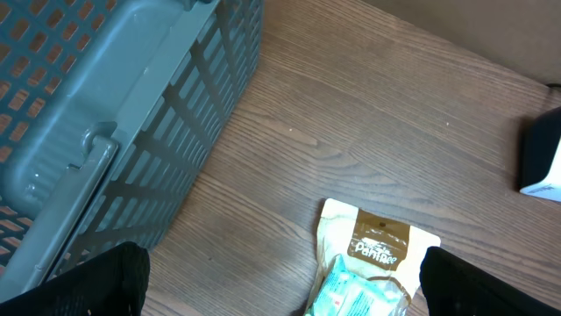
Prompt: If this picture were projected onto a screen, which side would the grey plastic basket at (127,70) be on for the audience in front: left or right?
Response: left

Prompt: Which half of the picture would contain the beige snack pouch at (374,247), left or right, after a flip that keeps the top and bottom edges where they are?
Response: left

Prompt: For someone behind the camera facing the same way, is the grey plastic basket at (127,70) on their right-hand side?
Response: no

